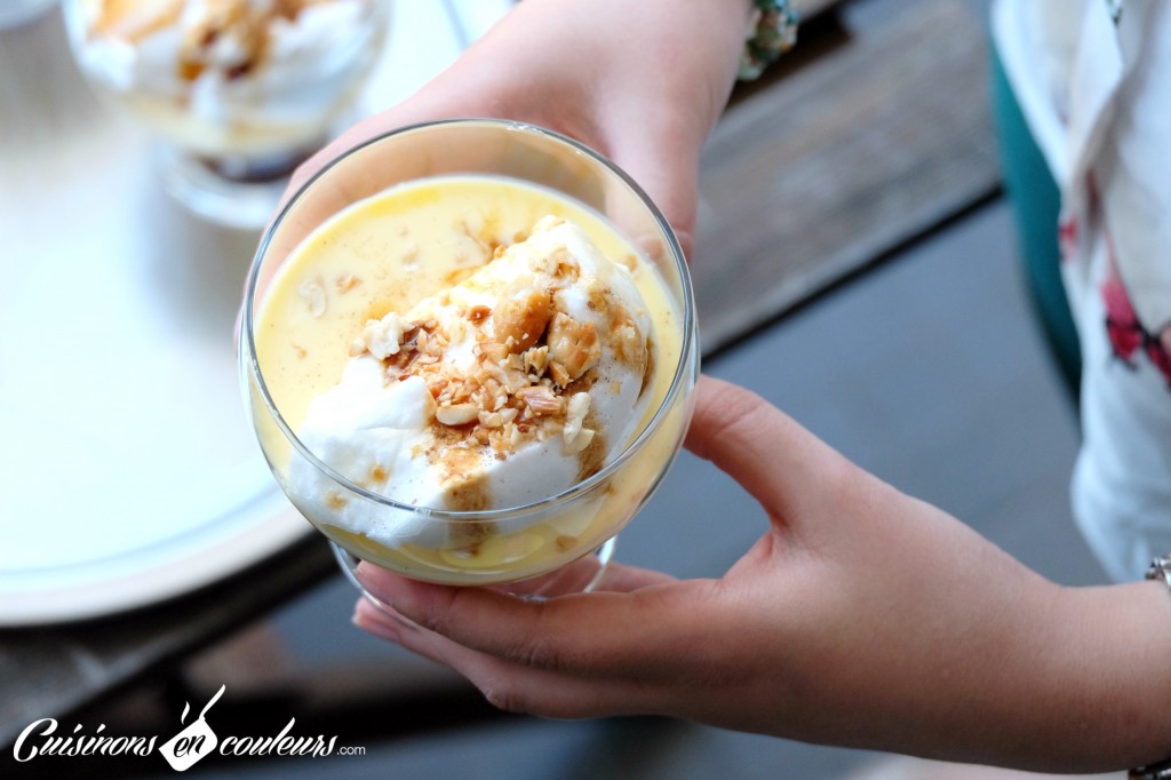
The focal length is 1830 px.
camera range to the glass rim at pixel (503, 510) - 34.9 cm
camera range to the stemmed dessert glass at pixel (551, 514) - 36.0 cm
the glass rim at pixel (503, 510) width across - 9.0 cm
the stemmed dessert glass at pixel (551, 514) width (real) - 9.6 cm
